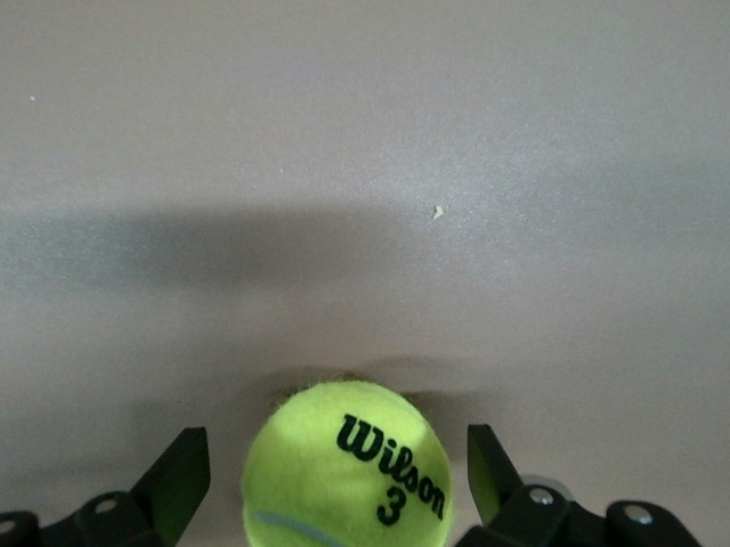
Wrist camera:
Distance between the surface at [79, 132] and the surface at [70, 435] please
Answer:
A string stretched from the surface at [79, 132] to the surface at [70, 435] would measure 116 mm.
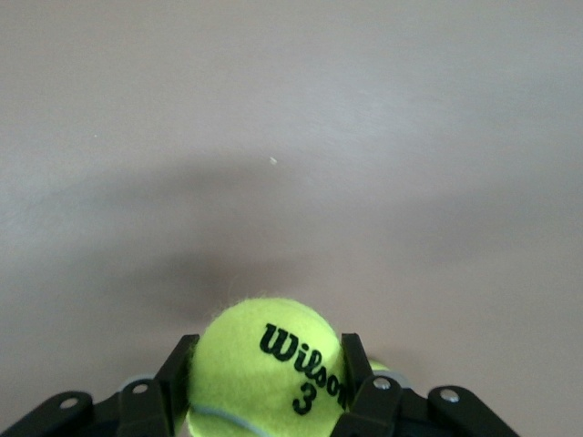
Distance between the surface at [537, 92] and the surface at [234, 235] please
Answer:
A string stretched from the surface at [537, 92] to the surface at [234, 235] would measure 301 mm.
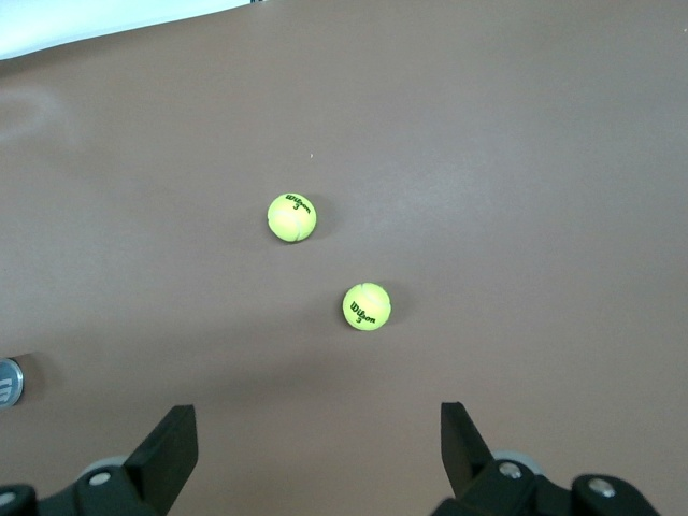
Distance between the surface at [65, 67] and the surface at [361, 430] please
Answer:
A string stretched from the surface at [65, 67] to the surface at [361, 430] would measure 722 mm.
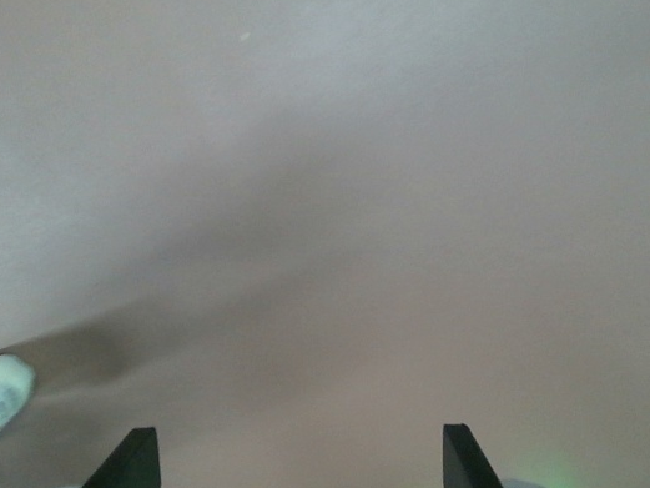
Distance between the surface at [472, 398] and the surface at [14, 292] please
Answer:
A string stretched from the surface at [472, 398] to the surface at [14, 292] would measure 576 mm.
